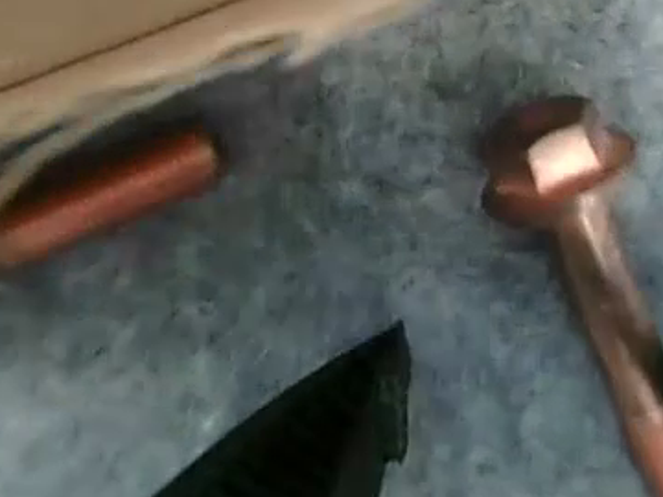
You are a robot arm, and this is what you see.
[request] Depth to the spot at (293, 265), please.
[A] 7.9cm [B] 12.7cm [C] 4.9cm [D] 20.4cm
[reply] B
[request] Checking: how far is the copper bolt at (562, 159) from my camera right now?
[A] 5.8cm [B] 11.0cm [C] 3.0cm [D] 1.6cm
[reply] B
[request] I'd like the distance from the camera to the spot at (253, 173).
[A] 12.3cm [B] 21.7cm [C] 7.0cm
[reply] A
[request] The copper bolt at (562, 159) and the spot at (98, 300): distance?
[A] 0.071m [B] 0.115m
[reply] A
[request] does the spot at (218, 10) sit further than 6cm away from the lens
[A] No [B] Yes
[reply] B
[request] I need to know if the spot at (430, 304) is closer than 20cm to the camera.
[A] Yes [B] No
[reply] A
